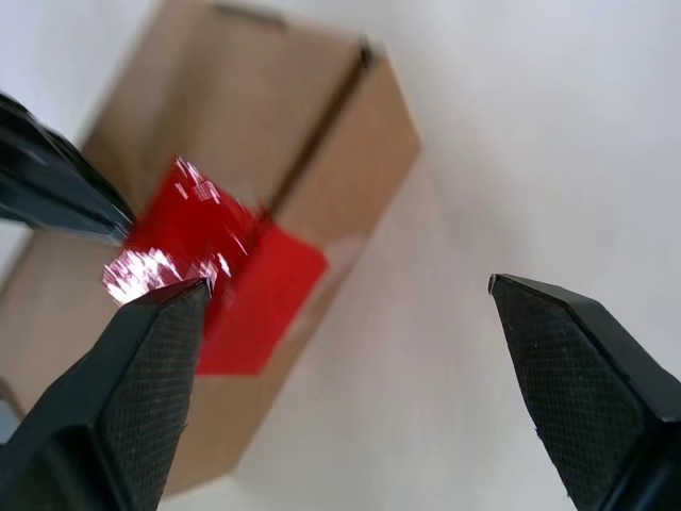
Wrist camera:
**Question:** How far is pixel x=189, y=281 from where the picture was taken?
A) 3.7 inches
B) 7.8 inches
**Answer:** A) 3.7 inches

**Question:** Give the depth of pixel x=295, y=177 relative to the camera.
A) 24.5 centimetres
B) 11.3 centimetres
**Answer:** B) 11.3 centimetres

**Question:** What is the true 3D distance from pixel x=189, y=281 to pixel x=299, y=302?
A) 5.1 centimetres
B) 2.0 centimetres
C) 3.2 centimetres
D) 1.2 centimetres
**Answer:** A) 5.1 centimetres

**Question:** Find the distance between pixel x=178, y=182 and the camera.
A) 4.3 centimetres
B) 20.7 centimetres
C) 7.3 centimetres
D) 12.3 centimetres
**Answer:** D) 12.3 centimetres

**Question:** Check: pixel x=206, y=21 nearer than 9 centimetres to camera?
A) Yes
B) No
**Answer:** B) No

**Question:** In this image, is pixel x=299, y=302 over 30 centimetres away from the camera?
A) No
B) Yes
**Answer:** A) No

